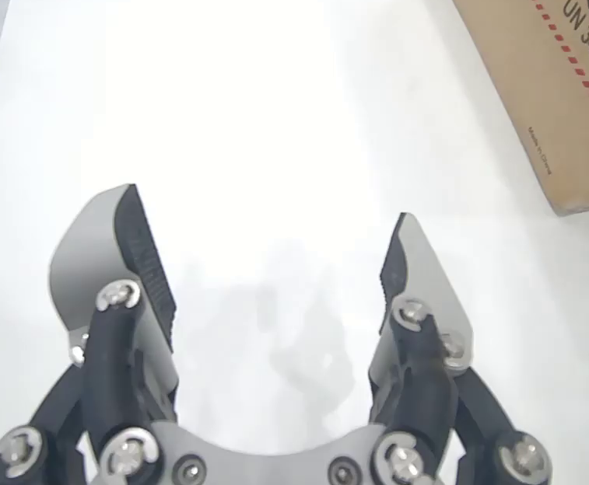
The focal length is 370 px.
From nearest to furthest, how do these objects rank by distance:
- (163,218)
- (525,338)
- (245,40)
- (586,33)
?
1. (586,33)
2. (525,338)
3. (163,218)
4. (245,40)

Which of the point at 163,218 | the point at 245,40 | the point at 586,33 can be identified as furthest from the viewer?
the point at 245,40

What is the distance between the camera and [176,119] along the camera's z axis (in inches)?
10.92

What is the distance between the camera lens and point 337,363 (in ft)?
0.715

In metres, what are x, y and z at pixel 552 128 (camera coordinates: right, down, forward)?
(0.152, -0.067, 0.221)

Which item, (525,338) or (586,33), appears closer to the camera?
(586,33)

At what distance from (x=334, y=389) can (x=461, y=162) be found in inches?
6.51

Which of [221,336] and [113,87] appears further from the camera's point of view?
[113,87]

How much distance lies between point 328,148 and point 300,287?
0.101 m

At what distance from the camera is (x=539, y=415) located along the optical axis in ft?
0.670

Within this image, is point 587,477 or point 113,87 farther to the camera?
point 113,87

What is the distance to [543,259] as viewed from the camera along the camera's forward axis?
22.8cm

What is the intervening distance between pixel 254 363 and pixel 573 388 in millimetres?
173

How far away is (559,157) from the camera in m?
0.221

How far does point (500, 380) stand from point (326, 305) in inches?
3.93

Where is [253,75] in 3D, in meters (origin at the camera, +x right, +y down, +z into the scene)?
(-0.032, -0.133, 0.286)

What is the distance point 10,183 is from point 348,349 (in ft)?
0.923

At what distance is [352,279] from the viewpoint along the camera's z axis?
0.759ft

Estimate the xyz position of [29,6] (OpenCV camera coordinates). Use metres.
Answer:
(-0.269, -0.239, 0.328)

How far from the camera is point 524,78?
0.236m

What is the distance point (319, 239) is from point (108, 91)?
21.9 centimetres

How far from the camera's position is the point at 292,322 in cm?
22.7

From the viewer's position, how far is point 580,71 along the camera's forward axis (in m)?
0.189
